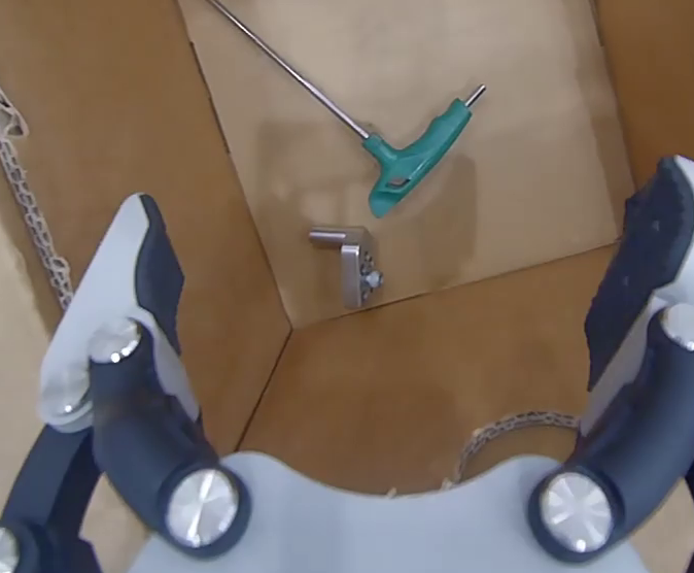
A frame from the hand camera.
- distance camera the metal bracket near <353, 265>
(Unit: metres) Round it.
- 0.27 metres
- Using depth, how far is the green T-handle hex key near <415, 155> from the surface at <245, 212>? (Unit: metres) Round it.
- 0.10 metres
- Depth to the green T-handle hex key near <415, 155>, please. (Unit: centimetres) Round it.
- 26 centimetres
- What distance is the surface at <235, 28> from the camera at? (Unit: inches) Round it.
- 10 inches
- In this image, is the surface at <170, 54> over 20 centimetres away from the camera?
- yep
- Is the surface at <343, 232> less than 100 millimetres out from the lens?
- nope
